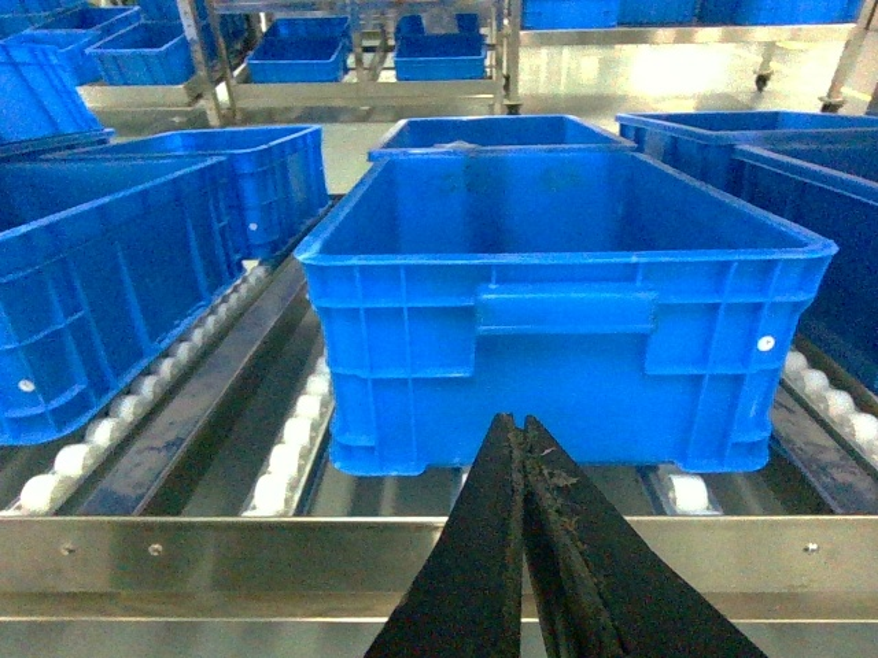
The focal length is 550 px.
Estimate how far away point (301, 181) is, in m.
0.97
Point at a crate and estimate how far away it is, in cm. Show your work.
Pixel: (596, 294)
Endpoints: (319, 313), (803, 309)
Apparent size = sqrt((803 - 319)**2 + (313 - 309)**2) = 484 px
True size ~ 29.4 cm
Depth = focal length * true size / apparent size = 550 * 29.4 / 484 = 33.4 cm
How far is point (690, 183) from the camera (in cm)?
50.7
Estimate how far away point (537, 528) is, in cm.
7.8
